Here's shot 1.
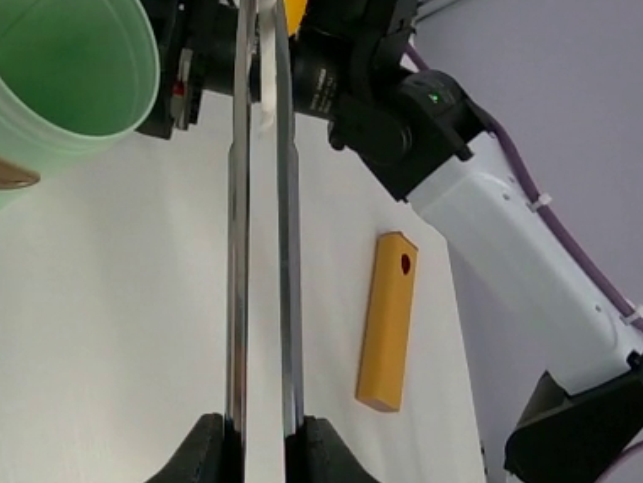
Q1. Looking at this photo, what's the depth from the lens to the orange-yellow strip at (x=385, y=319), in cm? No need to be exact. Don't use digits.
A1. Seventy-two centimetres

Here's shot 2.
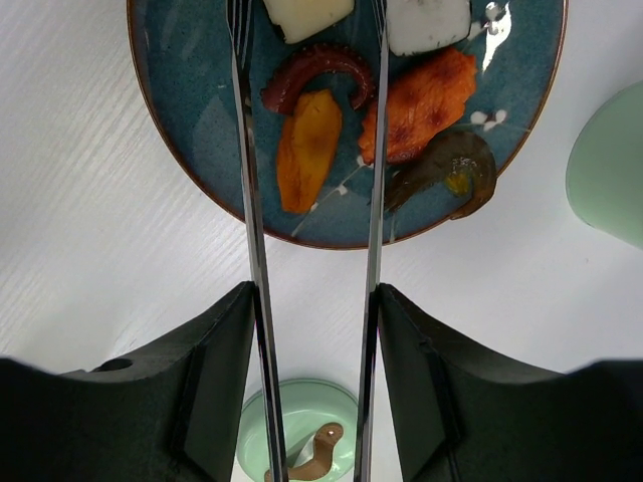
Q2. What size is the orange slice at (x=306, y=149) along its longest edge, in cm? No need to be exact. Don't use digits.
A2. Seven centimetres

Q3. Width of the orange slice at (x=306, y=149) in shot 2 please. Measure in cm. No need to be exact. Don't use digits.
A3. Three centimetres

